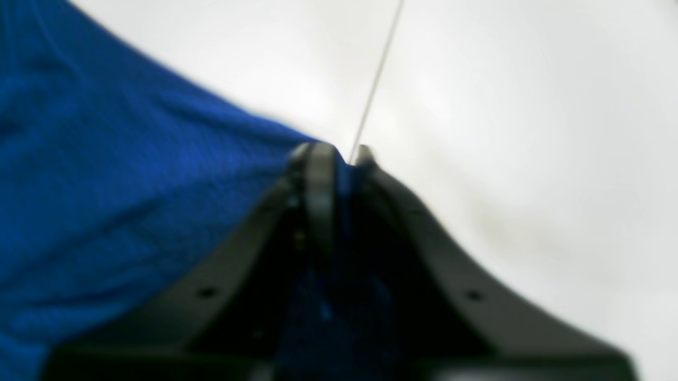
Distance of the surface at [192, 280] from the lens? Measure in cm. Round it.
Looks like 6 centimetres.
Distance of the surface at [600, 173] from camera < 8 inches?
Yes
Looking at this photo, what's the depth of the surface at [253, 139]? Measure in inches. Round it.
4 inches, roughly.
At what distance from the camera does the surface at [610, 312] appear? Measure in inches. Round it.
It's 5 inches away.
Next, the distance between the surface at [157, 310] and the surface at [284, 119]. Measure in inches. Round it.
Best guess: 3 inches.
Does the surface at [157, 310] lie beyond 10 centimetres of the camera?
No
